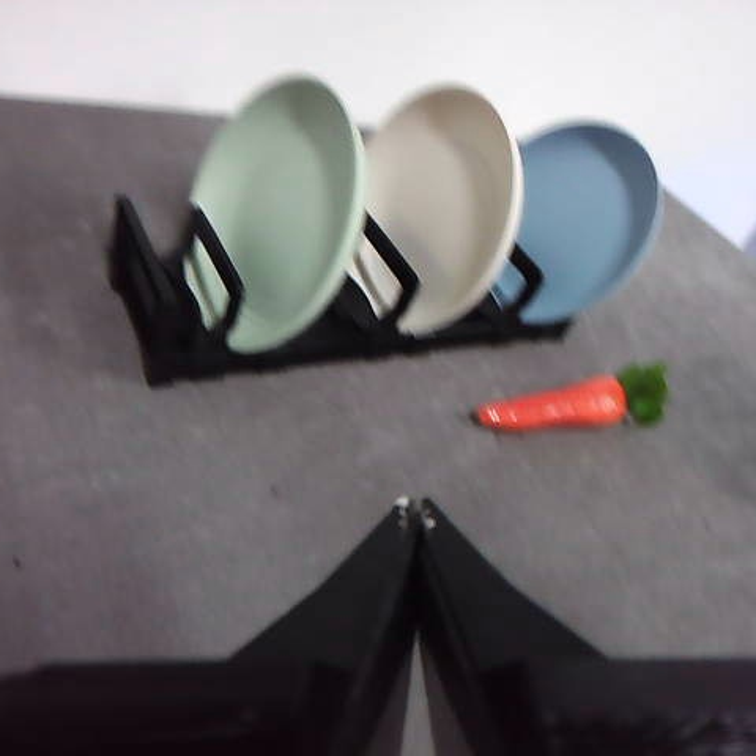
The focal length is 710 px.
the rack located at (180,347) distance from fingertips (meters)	0.40
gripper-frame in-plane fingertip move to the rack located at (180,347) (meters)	left by 0.16; down by 0.08
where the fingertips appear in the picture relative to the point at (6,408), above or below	below
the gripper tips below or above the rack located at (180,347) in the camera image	below
